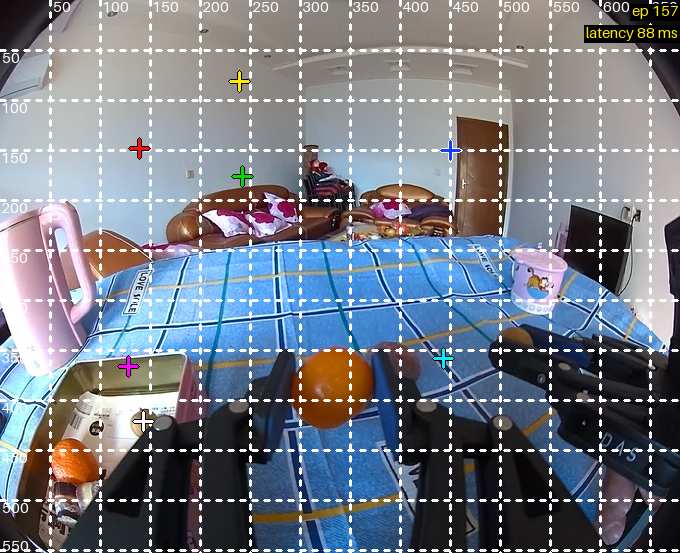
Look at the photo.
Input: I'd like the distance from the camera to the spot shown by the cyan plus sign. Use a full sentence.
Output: The camera is separated from the spot shown by the cyan plus sign by 25 centimeters.
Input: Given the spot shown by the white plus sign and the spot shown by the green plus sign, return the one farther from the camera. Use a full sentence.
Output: Between the spot shown by the white plus sign and the spot shown by the green plus sign, the greater distance from the camera belongs to the spot shown by the green plus sign.
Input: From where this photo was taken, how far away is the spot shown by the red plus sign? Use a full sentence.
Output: Looking through the camera, the spot shown by the red plus sign is about 160 centimeters away.
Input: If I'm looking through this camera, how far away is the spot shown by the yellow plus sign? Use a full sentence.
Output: The spot shown by the yellow plus sign lies at roughly 239 centimeters from the camera.
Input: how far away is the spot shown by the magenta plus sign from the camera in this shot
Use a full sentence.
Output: Looking through the camera, the spot shown by the magenta plus sign is about 18 centimeters away.
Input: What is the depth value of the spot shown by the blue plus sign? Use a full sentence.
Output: The spot shown by the blue plus sign lies at roughly 340 centimeters from the camera.
